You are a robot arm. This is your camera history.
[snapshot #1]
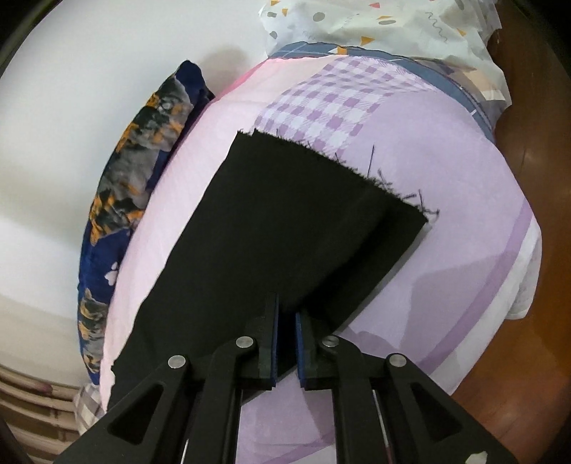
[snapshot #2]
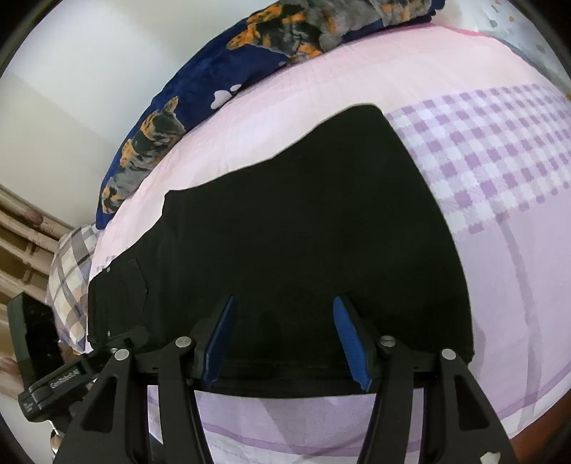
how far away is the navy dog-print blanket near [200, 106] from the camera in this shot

Approximately 34.5 centimeters

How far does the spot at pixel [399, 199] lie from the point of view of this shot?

Approximately 12.7 centimeters

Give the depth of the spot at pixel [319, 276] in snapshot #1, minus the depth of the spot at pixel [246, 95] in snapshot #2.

-21.7 centimeters

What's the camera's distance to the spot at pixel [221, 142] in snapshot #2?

Approximately 30.6 centimeters

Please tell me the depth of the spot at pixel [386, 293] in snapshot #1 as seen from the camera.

Approximately 10.1 centimeters

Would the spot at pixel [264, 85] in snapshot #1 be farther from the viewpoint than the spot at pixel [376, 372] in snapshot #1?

Yep

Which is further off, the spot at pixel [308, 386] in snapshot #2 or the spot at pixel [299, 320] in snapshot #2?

The spot at pixel [299, 320] in snapshot #2

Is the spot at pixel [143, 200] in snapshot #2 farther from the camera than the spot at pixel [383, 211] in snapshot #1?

Yep

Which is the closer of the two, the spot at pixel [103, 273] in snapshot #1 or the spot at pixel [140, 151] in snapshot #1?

The spot at pixel [140, 151] in snapshot #1

